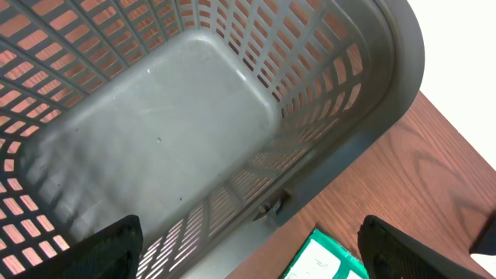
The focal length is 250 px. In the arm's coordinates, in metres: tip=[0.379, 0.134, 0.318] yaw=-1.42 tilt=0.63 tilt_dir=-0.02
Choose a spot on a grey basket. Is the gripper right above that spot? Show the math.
Grey basket: at (256, 82)
Spot straight below the gripper: (223, 192)
Error right in the image ≈ 0.050 m
Error up in the image ≈ 0.184 m
Image right, in the arm's axes = (cos(yaw), sin(yaw)) = (cos(-1.42), sin(-1.42)) = (0.150, -0.989)
Image up, in the arm's axes = (-sin(yaw), cos(yaw)) = (0.989, 0.150)
Move = error right · image right + error up · image up = 0.050 · (0.150, -0.989) + 0.184 · (0.989, 0.150) = (0.189, -0.022) m
New position = tip + move = (0.379, 0.134) + (0.189, -0.022) = (0.568, 0.112) m
Length of the move = √(0.189² + (-0.022)²) = 0.190 m
Lined up (within 0.02 m)? 0.190 ≥ 0.02, so no
